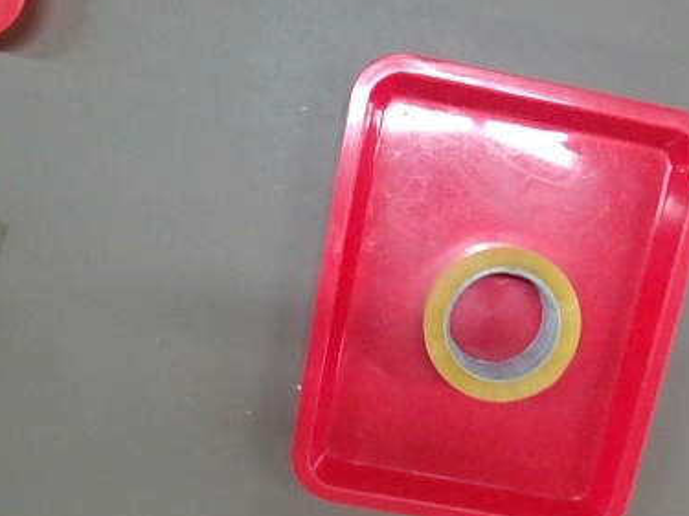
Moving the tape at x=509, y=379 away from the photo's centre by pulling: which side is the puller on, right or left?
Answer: right
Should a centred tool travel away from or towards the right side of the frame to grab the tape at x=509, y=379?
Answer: towards
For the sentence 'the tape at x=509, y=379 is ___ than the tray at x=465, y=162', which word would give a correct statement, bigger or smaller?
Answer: smaller
